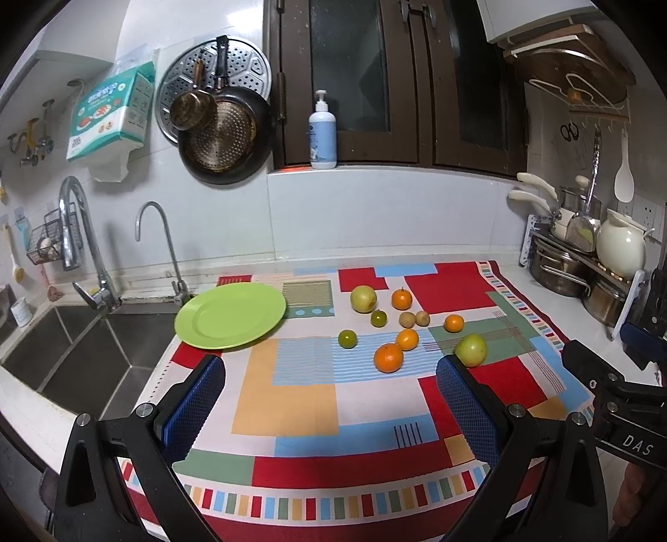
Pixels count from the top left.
Prompt: Which is at less depth: the green apple at x=471, y=349 or the soap bottle at x=322, y=133?
Response: The green apple

Prompt: is the yellow-green apple at x=362, y=298 thinner than 9 cm across
Response: Yes

Prompt: Depth estimate for the patchwork cloth at x=291, y=396, please. I need it in centimeters.
Response: 30.6 cm

Prompt: Estimate, in the real 3D scene, the distance from the green apple at x=471, y=349 to the empty green plate at x=230, y=314. I need it in centimeters.
Response: 42.6 cm

